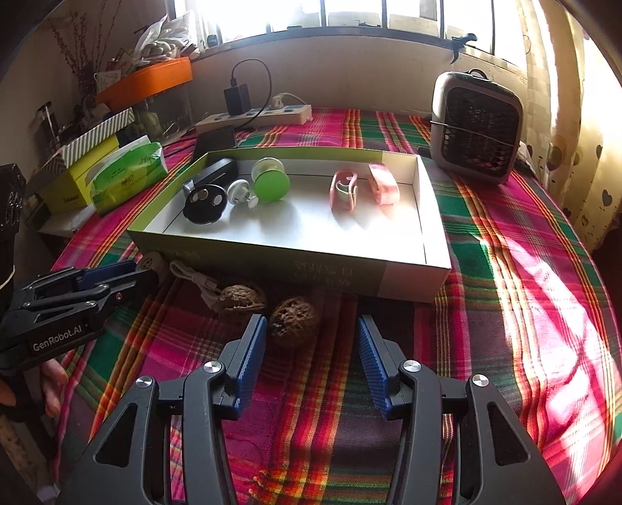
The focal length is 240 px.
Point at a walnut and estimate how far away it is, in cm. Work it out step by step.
Location: (294, 321)
Edges: (271, 335), (316, 309)
Apparent span = √((316 - 271)² + (335 - 309)²) = 52 px
Physical span ≈ 2.7 cm
Depth = focal length × physical span / apparent span = 240 × 2.7 / 52 = 12.5 cm
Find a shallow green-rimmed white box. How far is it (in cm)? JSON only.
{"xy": [387, 251], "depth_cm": 17.1}
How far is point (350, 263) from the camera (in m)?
0.125
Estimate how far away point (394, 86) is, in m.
0.425
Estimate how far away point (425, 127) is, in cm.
38.8
